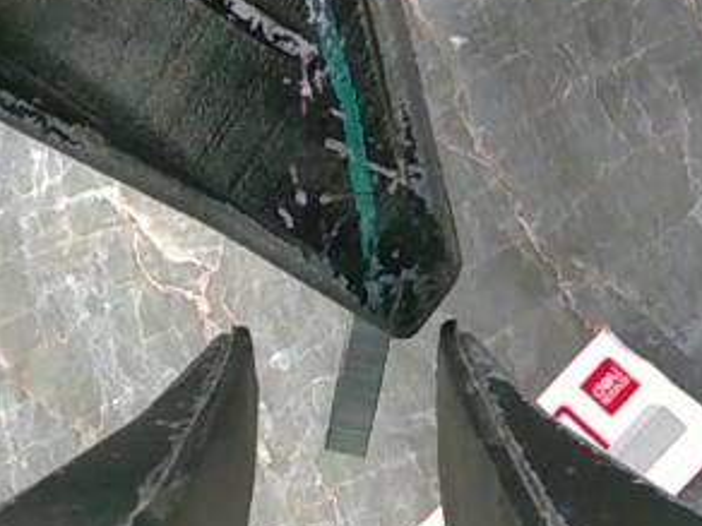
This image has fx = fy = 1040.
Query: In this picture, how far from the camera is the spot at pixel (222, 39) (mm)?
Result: 116 mm.
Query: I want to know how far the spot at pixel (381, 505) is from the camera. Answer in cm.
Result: The camera is 26 cm from the spot at pixel (381, 505).
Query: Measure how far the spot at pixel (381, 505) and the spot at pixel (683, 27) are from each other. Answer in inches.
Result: Roughly 6 in in a straight line.
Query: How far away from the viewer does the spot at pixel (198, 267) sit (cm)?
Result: The depth is 28 cm.
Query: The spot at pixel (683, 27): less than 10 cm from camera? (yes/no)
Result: no
